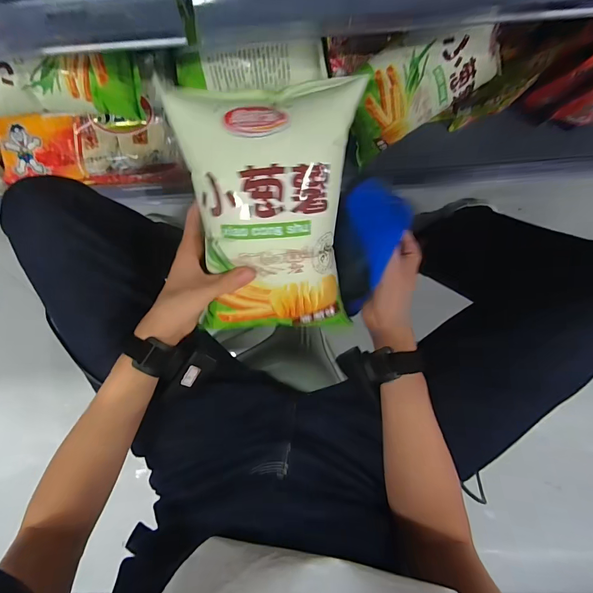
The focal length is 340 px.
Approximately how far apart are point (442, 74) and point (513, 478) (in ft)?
4.711

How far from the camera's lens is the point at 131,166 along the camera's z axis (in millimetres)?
586

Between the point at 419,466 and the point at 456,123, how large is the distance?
60.4cm

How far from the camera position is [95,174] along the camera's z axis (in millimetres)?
577

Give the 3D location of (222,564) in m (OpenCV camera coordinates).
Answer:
(-0.057, 0.207, 0.253)

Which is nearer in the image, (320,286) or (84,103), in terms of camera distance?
(320,286)

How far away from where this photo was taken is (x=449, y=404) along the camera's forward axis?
54.6cm

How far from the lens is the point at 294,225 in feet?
0.993

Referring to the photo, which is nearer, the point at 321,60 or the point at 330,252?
the point at 330,252

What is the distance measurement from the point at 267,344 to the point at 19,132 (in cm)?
54.5

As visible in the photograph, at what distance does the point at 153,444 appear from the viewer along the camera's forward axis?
1.322 ft

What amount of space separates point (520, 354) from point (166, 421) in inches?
18.27

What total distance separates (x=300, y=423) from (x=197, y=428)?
12.9 cm

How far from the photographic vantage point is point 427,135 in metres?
0.856

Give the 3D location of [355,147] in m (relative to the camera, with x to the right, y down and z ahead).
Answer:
(0.106, -0.271, 0.650)

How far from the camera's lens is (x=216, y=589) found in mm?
226

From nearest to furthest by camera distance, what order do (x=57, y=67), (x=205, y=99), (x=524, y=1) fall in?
1. (x=205, y=99)
2. (x=524, y=1)
3. (x=57, y=67)

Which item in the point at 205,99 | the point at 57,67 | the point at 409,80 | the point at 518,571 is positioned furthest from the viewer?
the point at 518,571

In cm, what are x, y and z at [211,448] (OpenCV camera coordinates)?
(-10.5, 18.8, 41.0)

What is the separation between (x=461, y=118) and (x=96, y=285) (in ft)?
2.176

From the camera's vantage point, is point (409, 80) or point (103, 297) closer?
point (103, 297)

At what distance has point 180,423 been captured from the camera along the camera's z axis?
40.5 centimetres

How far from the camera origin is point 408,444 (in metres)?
0.374
